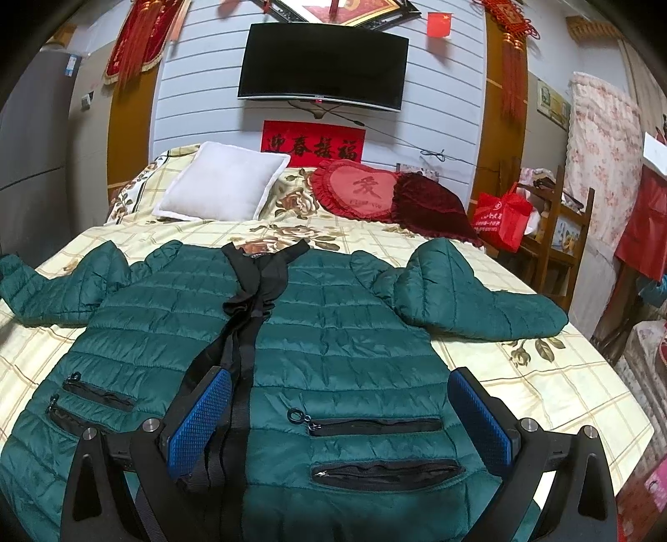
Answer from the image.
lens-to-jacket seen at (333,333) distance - 0.287 metres
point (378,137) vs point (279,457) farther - point (378,137)
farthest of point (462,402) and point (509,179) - point (509,179)
